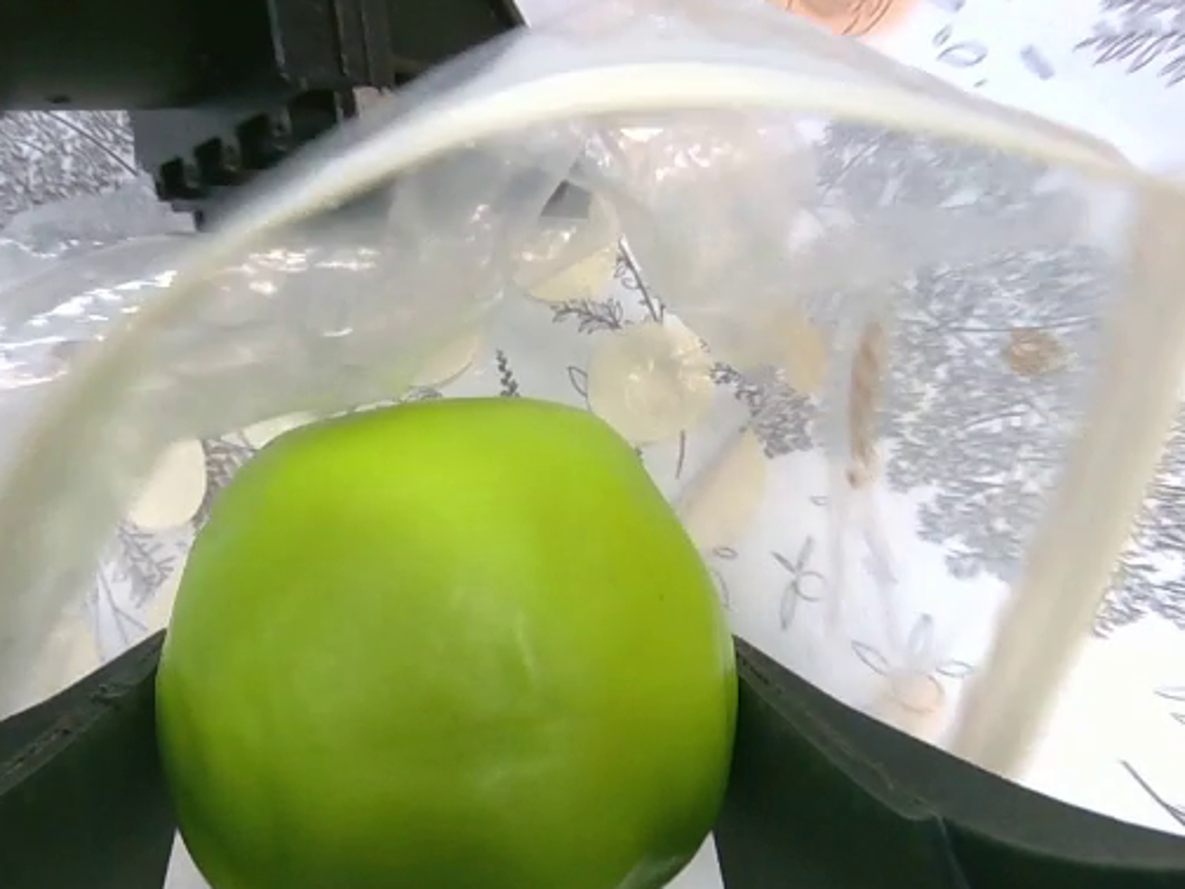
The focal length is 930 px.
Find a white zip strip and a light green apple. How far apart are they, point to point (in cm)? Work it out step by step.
White zip strip: at (1092, 504), depth ≈ 19.3 cm
Light green apple: at (445, 678), depth ≈ 9.5 cm
Offset across the image ≈ 13.7 cm
Depth offset = 19.3 - 9.5 = 9.8 cm
Total distance = √(offset across the image² + depth offset²) = √(13.7² + 9.8²) = 16.8 cm
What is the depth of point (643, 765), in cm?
10.1
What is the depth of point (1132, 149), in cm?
19.5
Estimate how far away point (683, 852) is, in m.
0.110
